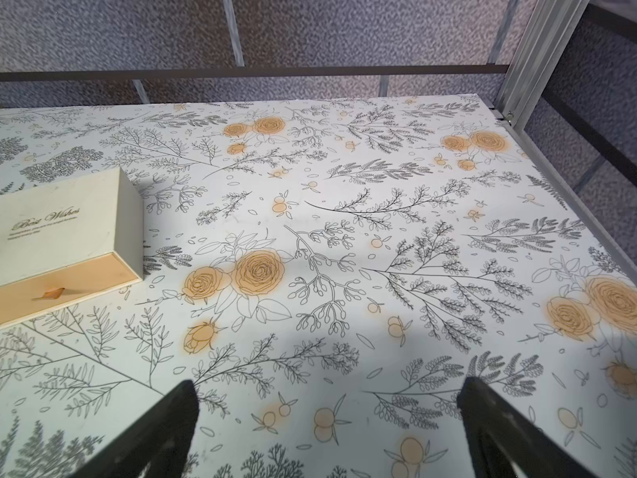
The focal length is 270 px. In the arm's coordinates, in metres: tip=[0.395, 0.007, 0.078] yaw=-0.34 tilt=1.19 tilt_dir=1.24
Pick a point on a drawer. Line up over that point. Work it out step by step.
Drawer: at (9, 302)
Spot straight below the gripper: (330, 428)
Offset right in the image ≈ -0.203 m
Offset up in the image ≈ 0.059 m
Image right, in the arm's axes = (cos(yaw), sin(yaw)) = (cos(-0.34), sin(-0.34)) = (0.943, -0.333)
Image up, in the arm's axes = (-sin(yaw), cos(yaw)) = (0.333, 0.943)
Move = offset right × image right + offset up × image up = -0.203 × (0.943, -0.333) + 0.059 × (0.333, 0.943) = (-0.172, 0.123) m
Target = tip + move = (0.395, 0.007) + (-0.172, 0.123) = (0.223, 0.130) m
Distance to move = √((-0.172)² + 0.123²) = 0.211 m
Lined up before the move (within 0.02 m)? 0.211 ≥ 0.02, so no
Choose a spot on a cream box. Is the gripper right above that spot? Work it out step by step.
Cream box: at (51, 247)
Spot straight below the gripper: (330, 428)
Offset right in the image ≈ -0.182 m
Offset up in the image ≈ 0.086 m
Image right, in the arm's axes = (cos(yaw), sin(yaw)) = (cos(-0.34), sin(-0.34)) = (0.943, -0.333)
Image up, in the arm's axes = (-sin(yaw), cos(yaw)) = (0.333, 0.943)
Move = offset right × image right + offset up × image up = -0.182 × (0.943, -0.333) + 0.086 × (0.333, 0.943) = (-0.143, 0.142) m
Target = tip + move = (0.395, 0.007) + (-0.143, 0.142) = (0.252, 0.149) m
Distance to move = √((-0.143)² + 0.142²) = 0.202 m
Lined up (within 0.02 m)? 0.202 ≥ 0.02, so no
